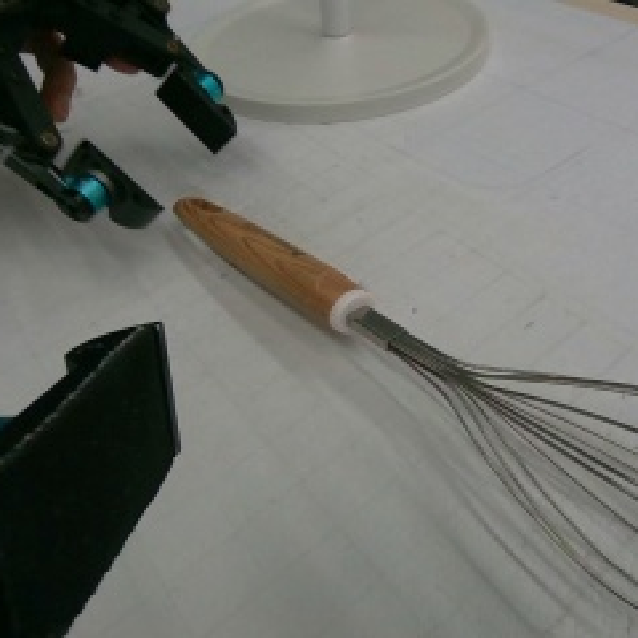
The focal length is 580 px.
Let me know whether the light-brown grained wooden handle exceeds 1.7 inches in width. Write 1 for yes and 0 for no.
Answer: 0
